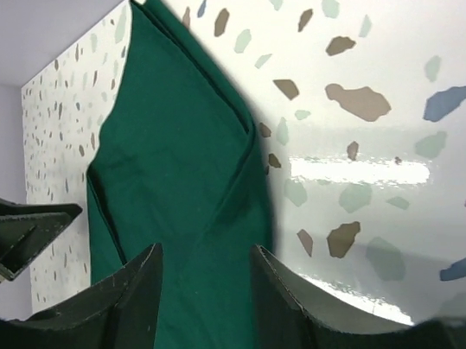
In order to align with the green cloth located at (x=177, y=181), should the arm translate left or right?
(A) left
(B) right
=> A
Ignoring left-right and up-down, how far ahead of the fingers along the gripper's axis is the green cloth?
(A) 93 mm
(B) 55 mm
(C) 158 mm
(D) 267 mm
=> A
